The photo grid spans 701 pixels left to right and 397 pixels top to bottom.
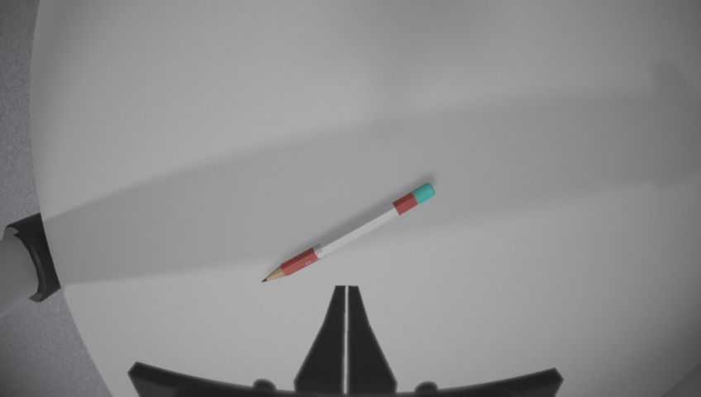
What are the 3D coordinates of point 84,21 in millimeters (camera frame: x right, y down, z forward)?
(-224, -149, 156)

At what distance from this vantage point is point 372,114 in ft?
0.619

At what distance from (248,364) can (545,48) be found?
354 millimetres

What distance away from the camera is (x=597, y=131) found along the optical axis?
0.197 metres

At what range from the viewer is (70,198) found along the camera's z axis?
0.189m

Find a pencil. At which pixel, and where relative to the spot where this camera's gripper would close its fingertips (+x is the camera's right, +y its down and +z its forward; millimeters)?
[354, 231], offset (4, -17, 73)

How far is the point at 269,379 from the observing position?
233 mm

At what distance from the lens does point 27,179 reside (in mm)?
865

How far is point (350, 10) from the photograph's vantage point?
173mm

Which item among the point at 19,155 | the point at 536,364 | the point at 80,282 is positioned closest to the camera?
the point at 80,282

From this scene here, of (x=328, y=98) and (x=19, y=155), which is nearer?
(x=328, y=98)

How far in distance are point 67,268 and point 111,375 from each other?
0.139 meters

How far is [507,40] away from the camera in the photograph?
180 mm

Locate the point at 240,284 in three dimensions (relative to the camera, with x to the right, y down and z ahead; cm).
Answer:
(-8.2, 6.3, 21.0)

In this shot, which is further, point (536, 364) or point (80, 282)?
point (536, 364)

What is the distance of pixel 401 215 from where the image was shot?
0.669 ft

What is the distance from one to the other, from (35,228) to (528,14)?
0.485 meters

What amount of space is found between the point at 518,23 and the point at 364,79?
12.8 centimetres
